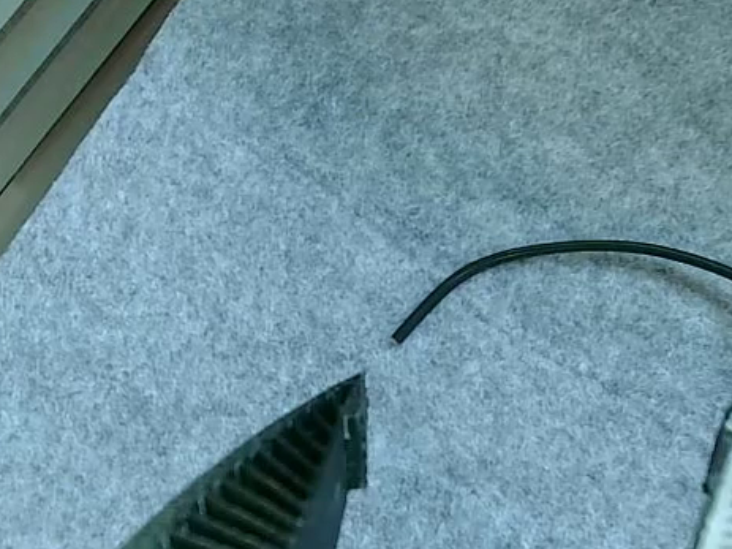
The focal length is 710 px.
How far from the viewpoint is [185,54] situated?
291 millimetres

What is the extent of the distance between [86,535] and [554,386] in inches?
6.66

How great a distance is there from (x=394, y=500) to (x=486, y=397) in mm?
43

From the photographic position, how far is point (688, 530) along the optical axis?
0.640 feet

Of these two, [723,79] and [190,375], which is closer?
[723,79]

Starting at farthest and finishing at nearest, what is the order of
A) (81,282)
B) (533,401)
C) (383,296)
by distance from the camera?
1. (81,282)
2. (383,296)
3. (533,401)

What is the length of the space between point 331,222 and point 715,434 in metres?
0.140

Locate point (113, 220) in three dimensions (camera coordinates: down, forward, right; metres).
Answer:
(-0.021, 0.282, -0.097)

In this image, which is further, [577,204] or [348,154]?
[348,154]

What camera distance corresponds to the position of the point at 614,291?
21.8 centimetres

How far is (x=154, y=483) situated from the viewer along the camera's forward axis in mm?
249

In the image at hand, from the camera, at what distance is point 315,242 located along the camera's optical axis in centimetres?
25.3

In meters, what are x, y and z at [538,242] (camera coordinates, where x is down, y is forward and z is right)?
(-0.010, 0.229, 0.056)

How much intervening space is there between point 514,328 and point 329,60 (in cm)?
12.3

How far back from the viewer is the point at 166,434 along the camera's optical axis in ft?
0.828

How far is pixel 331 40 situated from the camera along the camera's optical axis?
273 millimetres

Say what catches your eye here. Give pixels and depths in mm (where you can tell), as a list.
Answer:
- black cord (595, 247)
- brown strip (40, 179): 298 mm
- carpeted desk (530, 62): 246 mm

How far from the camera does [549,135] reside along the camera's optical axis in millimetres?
238
